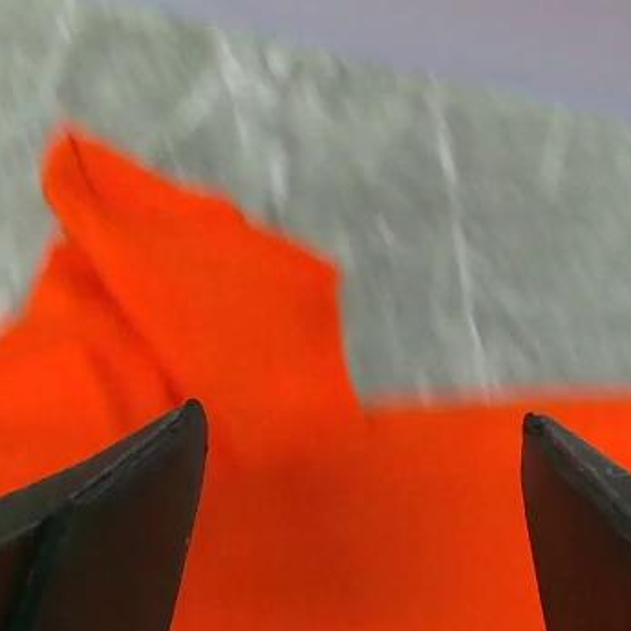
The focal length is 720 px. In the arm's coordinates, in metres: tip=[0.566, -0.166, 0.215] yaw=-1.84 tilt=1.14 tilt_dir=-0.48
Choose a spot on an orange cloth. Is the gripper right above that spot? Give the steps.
Orange cloth: pixel (359, 630)
Spot straight below the gripper: (194, 459)
Error right in the image ≈ 0.084 m
Error up in the image ≈ -0.079 m
Image right, in the arm's axes = (cos(yaw), sin(yaw)) = (cos(-1.84), sin(-1.84)) = (-0.266, -0.964)
Image up, in the arm's axes = (-sin(yaw), cos(yaw)) = (0.964, -0.266)
Move = error right * image right + error up * image up = 0.084 * (-0.266, -0.964) + (-0.079) * (0.964, -0.266) = (-0.099, -0.060) m
Goal = tip + move = (0.566, -0.166) + (-0.099, -0.060) = (0.467, -0.226) m
Distance to move = sqrt((-0.099)^2 + (-0.060)^2) = 0.116 m
Lined up (within 0.02 m)? 0.116 >= 0.02, so no
